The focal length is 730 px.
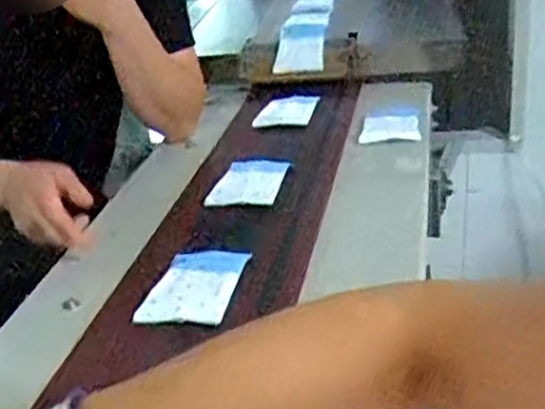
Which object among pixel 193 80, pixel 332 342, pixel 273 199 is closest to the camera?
pixel 332 342

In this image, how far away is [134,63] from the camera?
971 millimetres

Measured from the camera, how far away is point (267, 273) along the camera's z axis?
968 mm

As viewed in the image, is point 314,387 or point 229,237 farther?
point 229,237

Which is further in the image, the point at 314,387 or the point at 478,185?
the point at 478,185

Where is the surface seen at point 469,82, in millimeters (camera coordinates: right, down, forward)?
(335, -208, 1250)

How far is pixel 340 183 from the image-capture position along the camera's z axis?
1.245 metres

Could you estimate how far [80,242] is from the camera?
0.784 metres

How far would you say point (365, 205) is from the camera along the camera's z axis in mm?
1298

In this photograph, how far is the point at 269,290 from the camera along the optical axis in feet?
3.238

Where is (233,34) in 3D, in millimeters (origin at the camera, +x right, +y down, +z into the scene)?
(-114, -497, 2134)

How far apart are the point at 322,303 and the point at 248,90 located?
94.3cm

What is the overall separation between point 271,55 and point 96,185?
399 millimetres

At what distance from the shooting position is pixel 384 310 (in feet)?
1.227

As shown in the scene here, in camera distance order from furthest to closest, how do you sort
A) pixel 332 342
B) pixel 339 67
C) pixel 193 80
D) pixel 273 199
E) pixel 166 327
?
1. pixel 339 67
2. pixel 193 80
3. pixel 273 199
4. pixel 166 327
5. pixel 332 342

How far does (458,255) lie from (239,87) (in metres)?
0.555

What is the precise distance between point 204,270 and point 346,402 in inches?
15.02

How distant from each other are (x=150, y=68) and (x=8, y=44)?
0.934 ft

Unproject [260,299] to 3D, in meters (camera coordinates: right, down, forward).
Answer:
(-0.017, 0.131, 1.005)

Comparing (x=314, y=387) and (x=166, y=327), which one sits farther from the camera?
(x=166, y=327)

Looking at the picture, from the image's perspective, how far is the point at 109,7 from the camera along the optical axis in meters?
0.933

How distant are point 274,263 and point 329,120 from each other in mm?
298

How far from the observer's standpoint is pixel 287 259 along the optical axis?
957 millimetres
